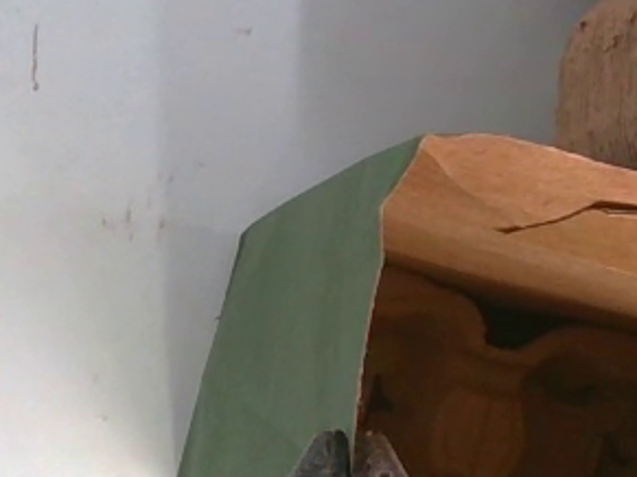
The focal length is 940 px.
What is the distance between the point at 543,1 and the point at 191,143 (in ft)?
0.551

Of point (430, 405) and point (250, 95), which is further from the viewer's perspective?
point (250, 95)

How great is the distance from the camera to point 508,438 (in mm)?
359

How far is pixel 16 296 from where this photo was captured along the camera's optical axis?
373 mm

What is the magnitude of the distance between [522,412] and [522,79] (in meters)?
0.149

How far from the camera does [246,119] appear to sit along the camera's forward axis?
396 millimetres

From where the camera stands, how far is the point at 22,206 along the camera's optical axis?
0.377m

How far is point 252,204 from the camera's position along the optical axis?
1.288ft

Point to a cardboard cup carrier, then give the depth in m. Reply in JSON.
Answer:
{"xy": [568, 449], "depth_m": 0.360}

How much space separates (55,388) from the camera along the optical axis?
0.372m

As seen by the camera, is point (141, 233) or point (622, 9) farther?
point (141, 233)

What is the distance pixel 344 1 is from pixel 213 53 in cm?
6.0

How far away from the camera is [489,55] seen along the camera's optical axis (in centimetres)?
41.6

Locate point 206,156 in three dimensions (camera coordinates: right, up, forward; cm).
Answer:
(-4.5, 3.2, 39.1)

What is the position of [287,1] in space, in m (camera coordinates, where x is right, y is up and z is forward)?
(-0.012, 0.097, 0.403)

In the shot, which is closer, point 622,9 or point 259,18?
point 622,9

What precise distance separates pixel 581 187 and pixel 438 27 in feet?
0.943

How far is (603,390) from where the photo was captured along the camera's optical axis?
357 mm
